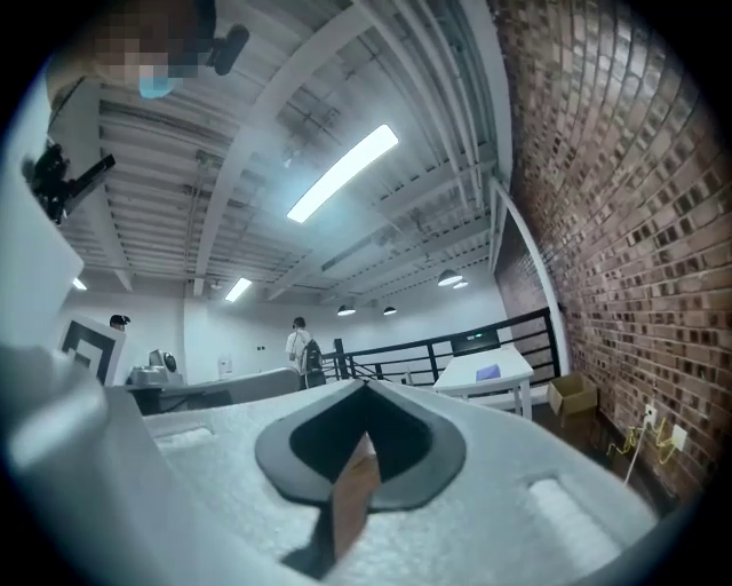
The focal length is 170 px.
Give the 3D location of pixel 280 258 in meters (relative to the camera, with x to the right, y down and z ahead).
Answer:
(-1.747, -0.704, 3.214)

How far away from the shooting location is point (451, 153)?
1.295 m

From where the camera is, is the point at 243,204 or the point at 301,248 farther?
the point at 301,248

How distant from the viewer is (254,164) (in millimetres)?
1324

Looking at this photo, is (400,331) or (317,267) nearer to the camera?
(317,267)

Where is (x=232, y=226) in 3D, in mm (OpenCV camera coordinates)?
(-1945, -967, 2023)

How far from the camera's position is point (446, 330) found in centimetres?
637.6

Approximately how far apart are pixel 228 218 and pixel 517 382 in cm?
331.9

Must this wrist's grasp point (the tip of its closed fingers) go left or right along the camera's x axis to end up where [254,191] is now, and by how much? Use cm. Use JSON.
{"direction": "left", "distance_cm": 132.3}

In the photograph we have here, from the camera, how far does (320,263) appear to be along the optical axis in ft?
10.454

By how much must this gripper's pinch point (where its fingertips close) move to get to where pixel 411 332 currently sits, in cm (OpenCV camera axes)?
(182.4, 160.2, 696.0)

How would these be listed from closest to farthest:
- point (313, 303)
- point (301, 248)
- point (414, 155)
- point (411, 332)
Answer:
point (414, 155) < point (301, 248) < point (313, 303) < point (411, 332)

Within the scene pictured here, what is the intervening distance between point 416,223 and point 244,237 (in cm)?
285.3

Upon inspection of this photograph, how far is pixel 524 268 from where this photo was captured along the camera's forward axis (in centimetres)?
214.6

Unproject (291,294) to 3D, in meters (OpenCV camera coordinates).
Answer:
(-2.378, 0.046, 5.082)

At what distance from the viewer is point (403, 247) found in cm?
391.6

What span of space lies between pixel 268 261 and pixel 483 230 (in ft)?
14.642

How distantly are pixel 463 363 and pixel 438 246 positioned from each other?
115.62 inches

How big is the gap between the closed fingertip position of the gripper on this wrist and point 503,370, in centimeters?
123.2

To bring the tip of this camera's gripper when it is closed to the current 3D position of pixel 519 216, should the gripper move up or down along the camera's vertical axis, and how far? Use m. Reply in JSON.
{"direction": "up", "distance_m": 0.832}

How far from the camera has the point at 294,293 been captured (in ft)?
17.016

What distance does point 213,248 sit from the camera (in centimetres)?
230.4

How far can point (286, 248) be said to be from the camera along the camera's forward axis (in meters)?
2.968

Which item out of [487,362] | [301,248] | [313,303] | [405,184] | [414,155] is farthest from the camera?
[313,303]

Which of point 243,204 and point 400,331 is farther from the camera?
point 400,331

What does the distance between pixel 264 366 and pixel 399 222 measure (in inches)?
178.25

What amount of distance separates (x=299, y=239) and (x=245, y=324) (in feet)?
8.837
